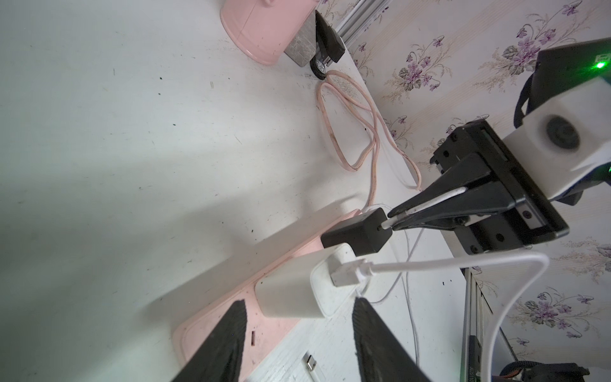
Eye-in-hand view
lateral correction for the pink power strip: Left.
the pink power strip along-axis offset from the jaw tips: 27mm.
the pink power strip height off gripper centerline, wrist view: Down: 59mm.
